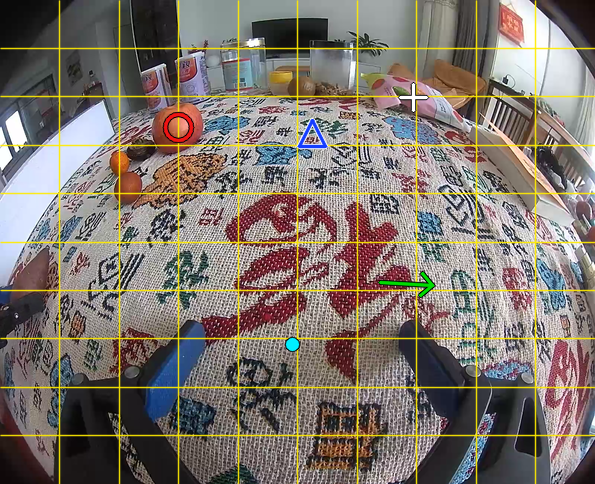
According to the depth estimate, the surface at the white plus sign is two hundred eighty millimetres from the camera.
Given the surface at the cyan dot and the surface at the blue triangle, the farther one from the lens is the surface at the blue triangle.
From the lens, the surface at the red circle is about two hundred one millimetres away.
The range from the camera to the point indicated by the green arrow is one hundred twenty-four millimetres.
